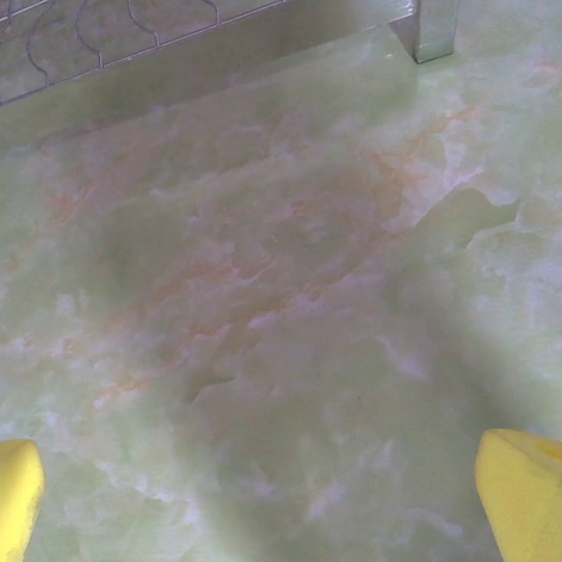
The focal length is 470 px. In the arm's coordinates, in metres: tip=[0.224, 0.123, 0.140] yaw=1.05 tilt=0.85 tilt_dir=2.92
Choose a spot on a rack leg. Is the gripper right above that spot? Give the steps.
Rack leg: pixel (436, 24)
Spot straight below the gripper: (351, 453)
Error right in the picture ≈ 0.067 m
Error up in the picture ≈ 0.205 m
Picture right, in the arm's axes = (cos(yaw), sin(yaw)) = (cos(1.05), sin(1.05)) = (0.498, 0.867)
Picture up, in the arm's axes = (-sin(yaw), cos(yaw)) = (-0.867, 0.498)
Move = error right * picture right + error up * picture up = 0.067 * (0.498, 0.867) + 0.205 * (-0.867, 0.498) = (-0.144, 0.160) m
Goal = tip + move = (0.224, 0.123) + (-0.144, 0.160) = (0.080, 0.283) m
Distance to move = sqrt((-0.144)^2 + 0.160^2) = 0.215 m
Lined up (within 0.02 m)? 0.215 >= 0.02, so no
